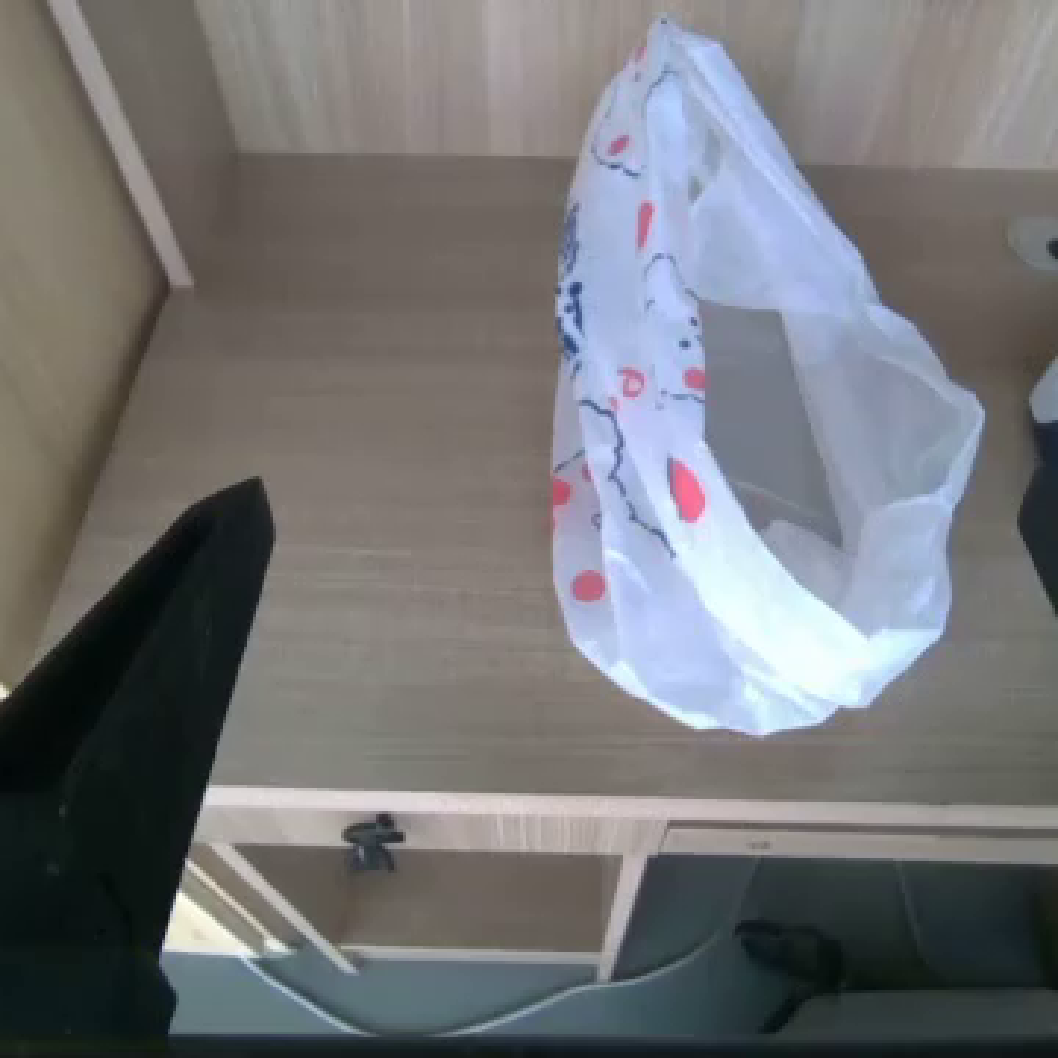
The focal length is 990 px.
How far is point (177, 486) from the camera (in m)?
0.549
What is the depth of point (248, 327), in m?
0.618
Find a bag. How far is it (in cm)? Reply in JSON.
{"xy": [765, 454], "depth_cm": 55.0}
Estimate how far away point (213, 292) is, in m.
0.636
